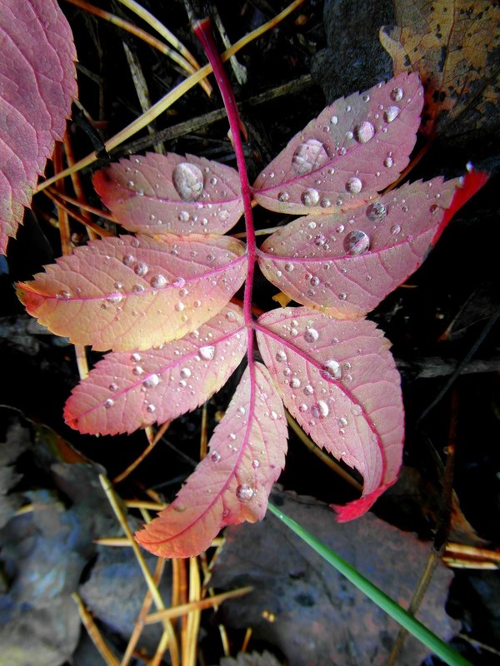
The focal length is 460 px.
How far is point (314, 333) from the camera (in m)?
0.085
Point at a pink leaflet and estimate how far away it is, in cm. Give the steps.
Pixel: (136, 289)
Edges: (26, 307), (244, 270)
Apparent size = √((244 - 26)² + (307 - 270)²) = 221 px
Physical size ≈ 4.0 cm
Distance = focal length · physical size / apparent size = 460 · 4.0 / 221 = 8.3 cm
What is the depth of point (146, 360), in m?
0.088
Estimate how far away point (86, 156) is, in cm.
10.6
